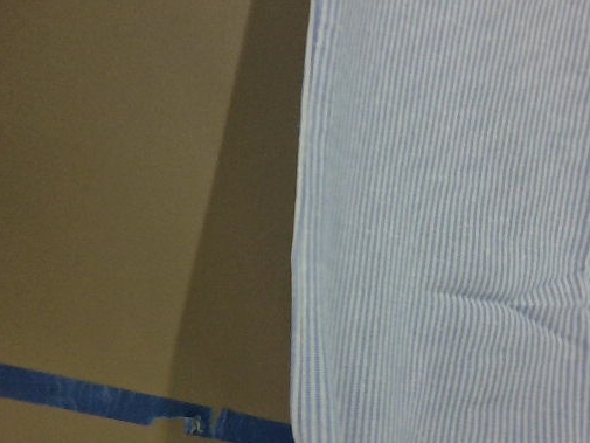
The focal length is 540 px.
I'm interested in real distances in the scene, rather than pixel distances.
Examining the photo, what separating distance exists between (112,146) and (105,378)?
0.075 meters

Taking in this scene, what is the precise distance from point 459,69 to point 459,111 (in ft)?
0.051

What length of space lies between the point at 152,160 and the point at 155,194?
0.036 feet

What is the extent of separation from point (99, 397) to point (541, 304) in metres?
0.161

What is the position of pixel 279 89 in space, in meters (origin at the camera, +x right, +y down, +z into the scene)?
(-0.005, -0.045, 0.187)

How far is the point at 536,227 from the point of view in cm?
21.0

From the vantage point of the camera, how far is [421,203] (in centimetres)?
19.9

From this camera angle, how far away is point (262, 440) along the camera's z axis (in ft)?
0.605

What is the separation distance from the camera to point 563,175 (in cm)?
21.3

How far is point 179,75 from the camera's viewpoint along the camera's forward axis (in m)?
0.179

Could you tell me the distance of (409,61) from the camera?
0.655ft

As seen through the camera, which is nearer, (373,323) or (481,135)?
(373,323)

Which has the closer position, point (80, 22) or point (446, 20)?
point (80, 22)

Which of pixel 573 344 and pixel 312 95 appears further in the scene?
pixel 573 344

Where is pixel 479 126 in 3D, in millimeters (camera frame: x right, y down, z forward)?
(69, -35, 206)

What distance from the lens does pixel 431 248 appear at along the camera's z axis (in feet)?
0.654

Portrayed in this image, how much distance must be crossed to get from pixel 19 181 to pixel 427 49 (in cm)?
14.7

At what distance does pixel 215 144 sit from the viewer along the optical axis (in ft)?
0.596

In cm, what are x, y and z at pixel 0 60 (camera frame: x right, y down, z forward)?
(-9.1, -5.0, 16.8)

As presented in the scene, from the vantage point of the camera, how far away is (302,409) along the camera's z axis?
0.509 ft

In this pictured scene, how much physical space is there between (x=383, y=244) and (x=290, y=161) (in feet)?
0.145
